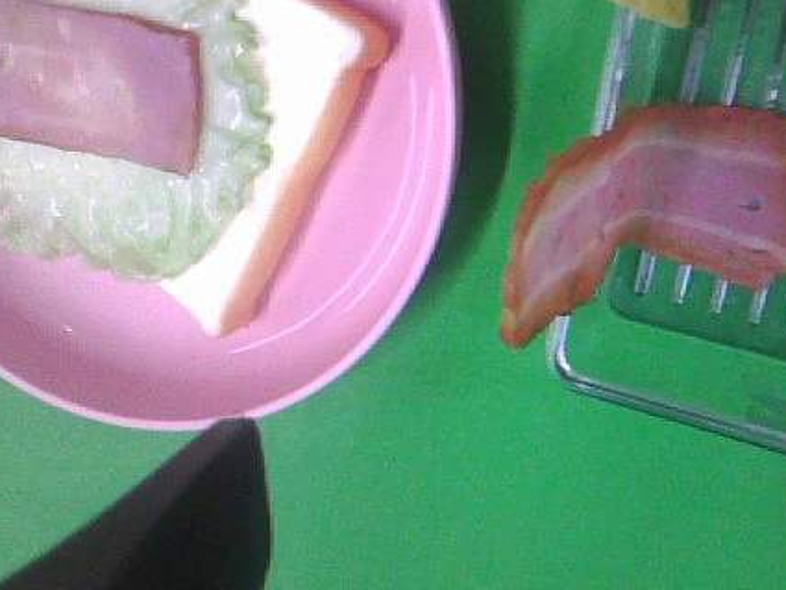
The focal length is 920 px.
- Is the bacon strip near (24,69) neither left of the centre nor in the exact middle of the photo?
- No.
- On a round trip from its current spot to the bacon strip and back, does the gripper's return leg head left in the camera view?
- No.
